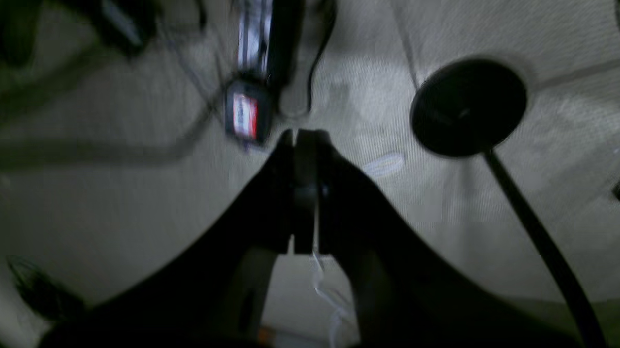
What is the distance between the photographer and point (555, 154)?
62.7cm

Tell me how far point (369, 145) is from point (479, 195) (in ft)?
1.049

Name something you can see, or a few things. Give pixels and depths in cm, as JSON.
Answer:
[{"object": "red-and-white labelled box", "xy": [245, 115], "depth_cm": 59.6}]

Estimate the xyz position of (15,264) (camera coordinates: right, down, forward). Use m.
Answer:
(-1.428, 0.439, 1.344)

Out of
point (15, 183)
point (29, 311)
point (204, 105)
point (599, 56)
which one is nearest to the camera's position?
point (599, 56)

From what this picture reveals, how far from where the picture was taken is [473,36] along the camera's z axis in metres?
0.514

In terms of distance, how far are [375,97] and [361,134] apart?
0.302 feet

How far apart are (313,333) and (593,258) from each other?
1.026 m

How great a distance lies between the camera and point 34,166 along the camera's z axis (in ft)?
3.003

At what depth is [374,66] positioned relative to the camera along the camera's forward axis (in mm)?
573

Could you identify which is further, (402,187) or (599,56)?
(402,187)

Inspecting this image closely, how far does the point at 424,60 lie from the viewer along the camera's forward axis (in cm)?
55.1

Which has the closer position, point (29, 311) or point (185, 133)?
point (185, 133)

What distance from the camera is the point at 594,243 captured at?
765 mm

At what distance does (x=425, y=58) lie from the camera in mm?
549

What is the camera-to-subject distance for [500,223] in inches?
30.30

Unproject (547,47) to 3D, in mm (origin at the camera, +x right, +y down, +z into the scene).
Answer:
(426, -228, 506)

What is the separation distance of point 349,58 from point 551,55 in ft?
1.199
